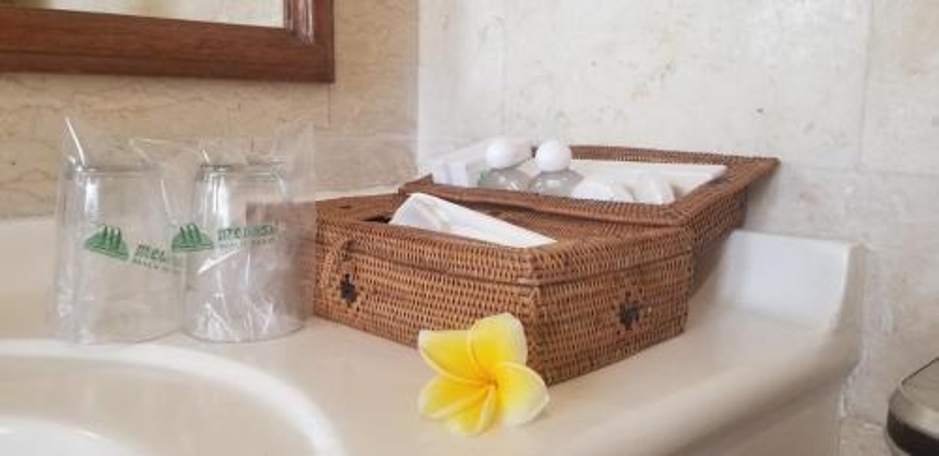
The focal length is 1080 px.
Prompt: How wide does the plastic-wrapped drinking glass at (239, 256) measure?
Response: about 0.068 m

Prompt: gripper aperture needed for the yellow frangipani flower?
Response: about 0.063 m

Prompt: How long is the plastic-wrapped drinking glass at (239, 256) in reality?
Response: about 0.103 m

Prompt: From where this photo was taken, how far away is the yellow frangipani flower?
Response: about 0.521 m

